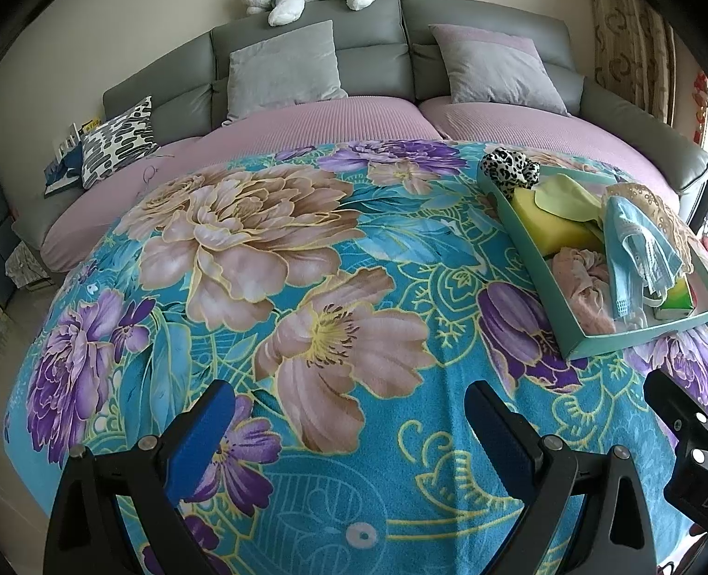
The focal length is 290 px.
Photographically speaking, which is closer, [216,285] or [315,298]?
[315,298]

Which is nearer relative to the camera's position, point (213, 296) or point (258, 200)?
point (213, 296)

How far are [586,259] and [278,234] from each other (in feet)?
0.900

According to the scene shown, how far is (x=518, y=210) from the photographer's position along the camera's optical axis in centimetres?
21.2

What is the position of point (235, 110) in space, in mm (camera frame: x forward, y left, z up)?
(738, 377, 581)

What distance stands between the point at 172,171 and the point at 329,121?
39.5 cm

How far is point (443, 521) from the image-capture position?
97mm

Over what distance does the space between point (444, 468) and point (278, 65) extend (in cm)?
105.4

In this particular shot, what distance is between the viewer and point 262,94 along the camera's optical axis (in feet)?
2.355

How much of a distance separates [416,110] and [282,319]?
2.426 ft

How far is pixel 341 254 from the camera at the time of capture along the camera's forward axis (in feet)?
0.761

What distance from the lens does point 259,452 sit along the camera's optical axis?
0.131 metres

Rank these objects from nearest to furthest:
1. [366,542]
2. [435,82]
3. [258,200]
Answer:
[366,542] < [258,200] < [435,82]

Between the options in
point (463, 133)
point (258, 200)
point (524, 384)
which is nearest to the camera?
point (524, 384)

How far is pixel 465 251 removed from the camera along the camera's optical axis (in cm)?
22.3

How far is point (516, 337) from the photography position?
0.166 metres

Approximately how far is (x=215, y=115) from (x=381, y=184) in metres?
1.021

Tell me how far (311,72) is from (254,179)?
629 mm

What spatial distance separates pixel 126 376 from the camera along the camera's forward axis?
0.167m

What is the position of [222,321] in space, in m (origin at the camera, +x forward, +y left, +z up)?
(0.203, 0.102, -0.025)

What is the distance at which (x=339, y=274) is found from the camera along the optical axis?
21.8 centimetres

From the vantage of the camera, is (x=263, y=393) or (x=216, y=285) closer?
(x=263, y=393)

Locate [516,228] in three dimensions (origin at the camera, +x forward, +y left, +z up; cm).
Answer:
(20.8, -13.7, 5.1)
